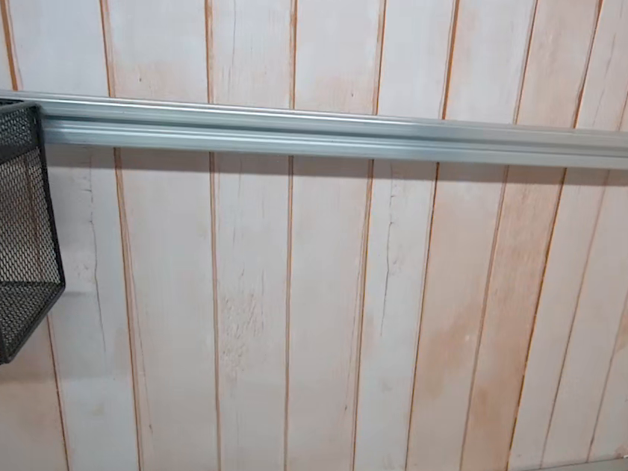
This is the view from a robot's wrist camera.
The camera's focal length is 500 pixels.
Q: Estimate how far point column 570, row 231 lies from point column 119, row 436 in the physical scene. I need it in cm.
A: 48.8 cm
Q: Going by depth from the camera, is point column 207, row 450 the nearer one relative to point column 547, row 71? (yes/no)
A: no
Q: Find the depth of point column 225, row 348. I need it in cm.
A: 48.8 cm
Q: Out of point column 119, row 436 and point column 443, row 132, which is closer in?
A: point column 443, row 132
Q: How far is point column 563, row 221 from where the picture was taken in cm?
A: 49.0 cm
Q: Range to point column 570, row 231 in cm?
A: 49.4 cm
